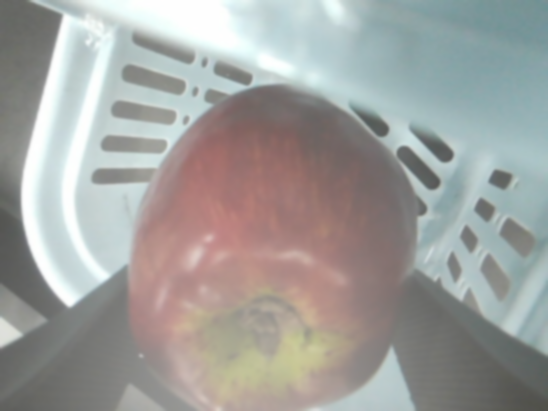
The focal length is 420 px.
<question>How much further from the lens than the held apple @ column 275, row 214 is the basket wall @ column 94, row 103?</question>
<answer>~9.6 centimetres</answer>
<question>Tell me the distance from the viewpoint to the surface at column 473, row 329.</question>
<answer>~8.7 centimetres</answer>
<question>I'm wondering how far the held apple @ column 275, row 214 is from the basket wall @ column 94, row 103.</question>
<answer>~13.1 centimetres</answer>
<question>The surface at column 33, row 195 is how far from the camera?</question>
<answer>~18.2 centimetres</answer>
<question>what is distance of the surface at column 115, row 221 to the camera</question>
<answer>~20.1 centimetres</answer>
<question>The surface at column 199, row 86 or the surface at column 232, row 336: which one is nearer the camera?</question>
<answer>the surface at column 232, row 336</answer>
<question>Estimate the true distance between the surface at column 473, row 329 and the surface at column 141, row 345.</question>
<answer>~6.5 centimetres</answer>
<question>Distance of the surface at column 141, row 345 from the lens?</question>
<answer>~7.6 centimetres</answer>
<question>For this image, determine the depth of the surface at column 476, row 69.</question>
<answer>~6.8 centimetres</answer>
